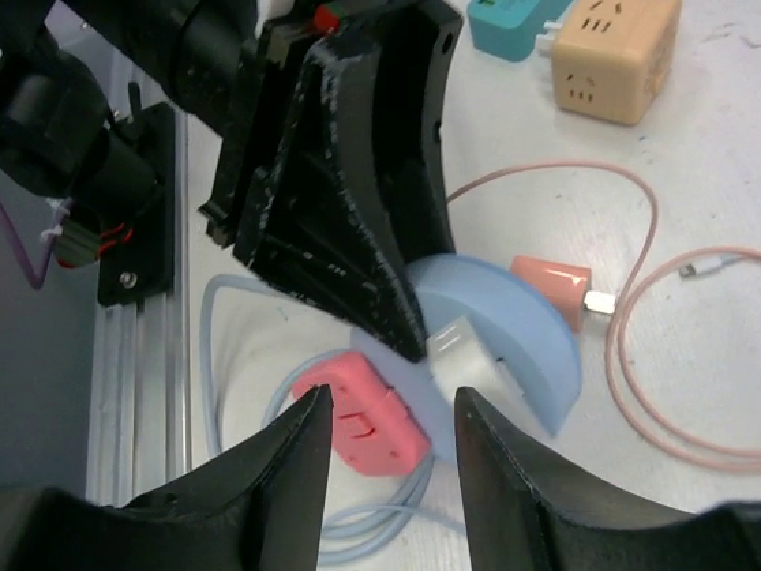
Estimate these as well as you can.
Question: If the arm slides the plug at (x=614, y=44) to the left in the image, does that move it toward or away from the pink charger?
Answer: toward

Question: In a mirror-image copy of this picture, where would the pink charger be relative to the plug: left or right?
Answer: right

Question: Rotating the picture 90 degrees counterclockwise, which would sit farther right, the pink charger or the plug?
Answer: the pink charger

